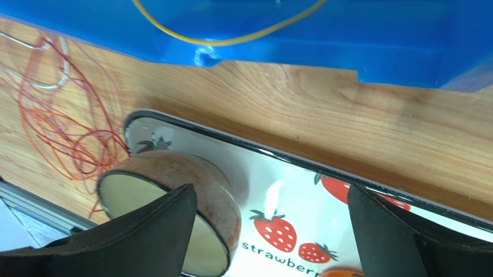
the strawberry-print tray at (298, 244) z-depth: 29 centimeters
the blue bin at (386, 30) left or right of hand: right
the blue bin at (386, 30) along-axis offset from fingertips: 3 centimeters
